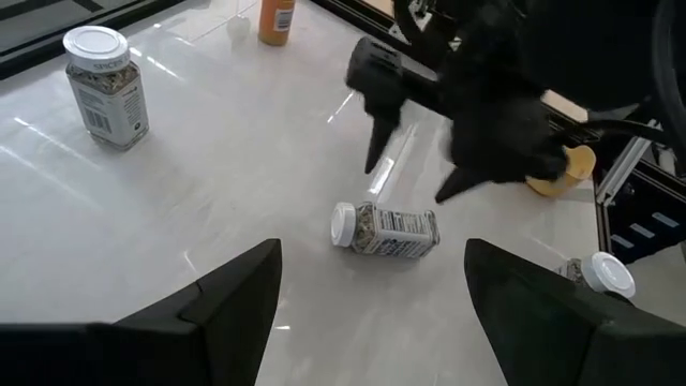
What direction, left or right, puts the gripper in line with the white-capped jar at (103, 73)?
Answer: The white-capped jar at (103, 73) lies to the gripper's left.
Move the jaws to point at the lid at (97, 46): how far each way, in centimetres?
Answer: For the TCP to aim directly at the lid at (97, 46), the required in-plane correction is 21.2cm to the left and 7.4cm up.
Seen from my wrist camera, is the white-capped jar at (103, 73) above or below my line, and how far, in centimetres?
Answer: According to the wrist camera, the white-capped jar at (103, 73) sits relative to the claw's center line at 5.4cm up.
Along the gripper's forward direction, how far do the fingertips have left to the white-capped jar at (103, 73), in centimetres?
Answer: Along where the gripper points, the separation between its tips and the white-capped jar at (103, 73) is 20.4cm.
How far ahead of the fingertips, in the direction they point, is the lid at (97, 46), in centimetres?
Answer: The lid at (97, 46) lies ahead of the gripper tips, along the gripper axis, by 20.5cm.
